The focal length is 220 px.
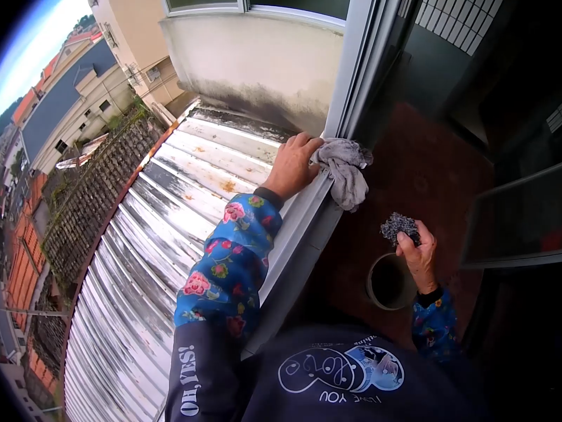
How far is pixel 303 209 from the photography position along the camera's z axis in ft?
1.587

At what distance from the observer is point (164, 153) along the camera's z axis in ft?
6.737

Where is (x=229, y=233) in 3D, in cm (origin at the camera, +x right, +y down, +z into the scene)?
(-7.2, 3.2, 29.6)

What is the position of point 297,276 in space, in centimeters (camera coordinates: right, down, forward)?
(3.4, 14.2, 45.5)

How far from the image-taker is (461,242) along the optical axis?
120.9 cm

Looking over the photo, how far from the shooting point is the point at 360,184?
0.451 m

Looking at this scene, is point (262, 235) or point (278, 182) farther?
point (278, 182)

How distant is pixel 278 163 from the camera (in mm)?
383

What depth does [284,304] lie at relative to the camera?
0.438 meters

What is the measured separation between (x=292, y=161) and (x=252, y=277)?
201mm

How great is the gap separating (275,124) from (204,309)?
1.894 m

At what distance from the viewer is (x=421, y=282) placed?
0.309m

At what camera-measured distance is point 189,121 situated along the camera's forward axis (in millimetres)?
2176

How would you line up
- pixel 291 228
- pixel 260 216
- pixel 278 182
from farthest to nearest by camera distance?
pixel 291 228 → pixel 278 182 → pixel 260 216

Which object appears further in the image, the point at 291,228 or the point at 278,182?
the point at 291,228

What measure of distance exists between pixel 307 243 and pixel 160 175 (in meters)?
2.025

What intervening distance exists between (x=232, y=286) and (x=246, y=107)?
185.9 cm

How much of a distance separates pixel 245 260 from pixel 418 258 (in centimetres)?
28.4

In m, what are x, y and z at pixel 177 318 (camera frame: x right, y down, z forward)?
(-0.130, 0.131, 0.223)

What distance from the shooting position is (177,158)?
6.548 ft

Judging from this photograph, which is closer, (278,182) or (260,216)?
(260,216)

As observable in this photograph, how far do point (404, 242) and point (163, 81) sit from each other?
17.260ft

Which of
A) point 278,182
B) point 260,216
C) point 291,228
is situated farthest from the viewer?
point 291,228
